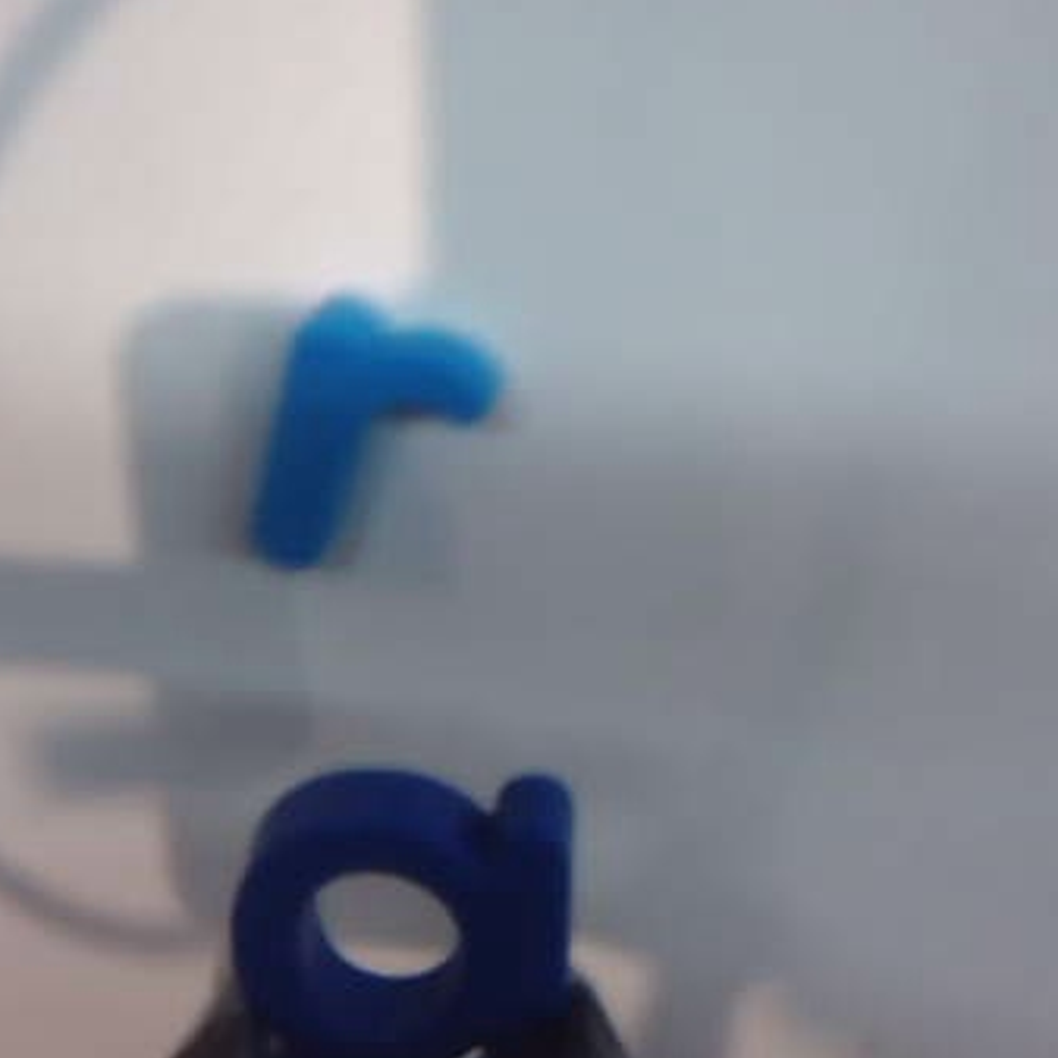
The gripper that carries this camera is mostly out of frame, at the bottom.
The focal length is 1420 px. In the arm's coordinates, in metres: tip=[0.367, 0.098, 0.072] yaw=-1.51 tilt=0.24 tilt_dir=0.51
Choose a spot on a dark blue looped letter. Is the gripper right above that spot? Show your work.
Dark blue looped letter: at (397, 921)
Going straight down, the gripper lands at: (425, 952)
Gap right in the image ~ -0.009 m
Gap up in the image ~ -0.021 m, ignoring height (the point only appears above the landing spot because of the viewpoint)
Image right, in the arm's axes = (cos(yaw), sin(yaw)) = (cos(-1.51), sin(-1.51)) = (0.061, -0.998)
Image up, in the arm's axes = (-sin(yaw), cos(yaw)) = (0.998, 0.061)
Move = gap right * image right + gap up * image up = -0.009 * (0.061, -0.998) + (-0.021) * (0.998, 0.061) = (-0.022, 0.008) m
New position = tip + move = (0.367, 0.098) + (-0.022, 0.008) = (0.345, 0.106) m
Length of the move = sqrt((-0.022)**2 + 0.008**2) = 0.023 m
Lined up (within 0.02 m)? 0.023 >= 0.02, so no
